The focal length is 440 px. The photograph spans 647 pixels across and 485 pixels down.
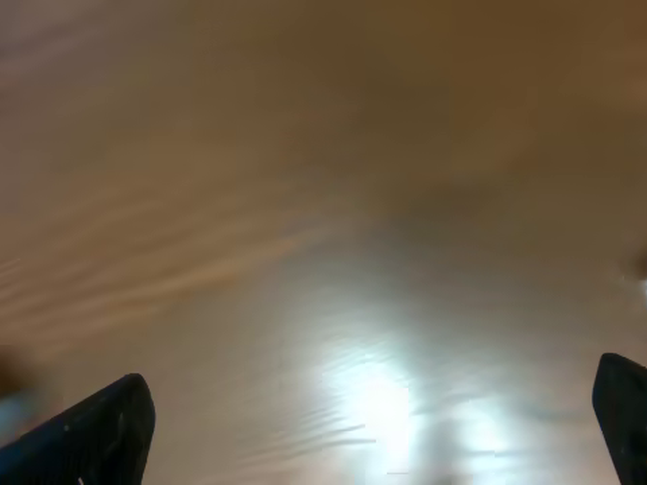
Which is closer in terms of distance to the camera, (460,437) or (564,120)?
(564,120)

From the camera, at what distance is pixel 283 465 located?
1.282ft

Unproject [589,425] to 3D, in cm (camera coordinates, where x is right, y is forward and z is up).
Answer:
(21.3, 33.0, -14.6)

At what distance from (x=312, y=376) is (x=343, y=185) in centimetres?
16.2

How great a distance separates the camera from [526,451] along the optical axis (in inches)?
13.58

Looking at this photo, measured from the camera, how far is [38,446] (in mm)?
67

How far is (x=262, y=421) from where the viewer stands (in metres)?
0.386

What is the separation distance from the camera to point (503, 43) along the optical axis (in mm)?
292

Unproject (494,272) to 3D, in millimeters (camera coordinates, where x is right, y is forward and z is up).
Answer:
(130, 323, -23)

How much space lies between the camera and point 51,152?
373 millimetres

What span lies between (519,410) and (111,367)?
35.2 cm

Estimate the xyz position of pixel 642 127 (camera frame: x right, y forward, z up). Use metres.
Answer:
(0.222, 0.284, 0.081)

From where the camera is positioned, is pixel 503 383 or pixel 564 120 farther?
pixel 503 383

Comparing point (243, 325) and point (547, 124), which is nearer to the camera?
point (547, 124)

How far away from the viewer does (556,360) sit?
326 mm

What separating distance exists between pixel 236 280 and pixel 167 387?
0.121m

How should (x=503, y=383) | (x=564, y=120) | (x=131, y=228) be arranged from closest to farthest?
(x=564, y=120) < (x=503, y=383) < (x=131, y=228)

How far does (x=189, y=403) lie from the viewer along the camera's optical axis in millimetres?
396

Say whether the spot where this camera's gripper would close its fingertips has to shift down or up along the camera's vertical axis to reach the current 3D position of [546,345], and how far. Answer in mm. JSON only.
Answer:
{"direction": "down", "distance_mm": 46}

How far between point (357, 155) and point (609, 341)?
23.9 cm

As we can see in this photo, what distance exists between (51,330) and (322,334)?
0.802ft

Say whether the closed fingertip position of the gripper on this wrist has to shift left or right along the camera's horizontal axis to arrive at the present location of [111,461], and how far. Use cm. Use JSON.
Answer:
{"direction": "left", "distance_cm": 4.8}

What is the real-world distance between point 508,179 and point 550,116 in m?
0.052

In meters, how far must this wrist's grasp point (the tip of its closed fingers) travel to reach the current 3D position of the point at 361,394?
0.285

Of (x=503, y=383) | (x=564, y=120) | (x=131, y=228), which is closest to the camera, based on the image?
(x=564, y=120)

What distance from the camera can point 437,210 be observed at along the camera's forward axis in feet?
1.057

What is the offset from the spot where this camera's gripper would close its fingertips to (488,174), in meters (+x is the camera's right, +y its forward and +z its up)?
(0.113, 0.216, 0.084)
